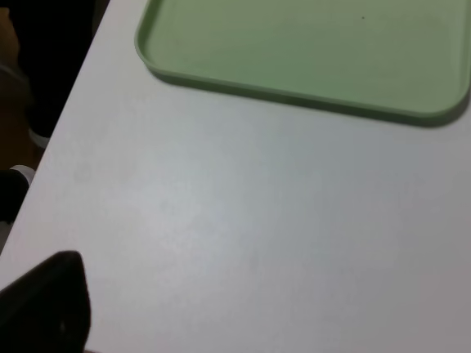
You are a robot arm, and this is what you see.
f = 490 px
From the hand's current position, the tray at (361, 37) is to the right.
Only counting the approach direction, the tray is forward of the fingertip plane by 30.2 cm.
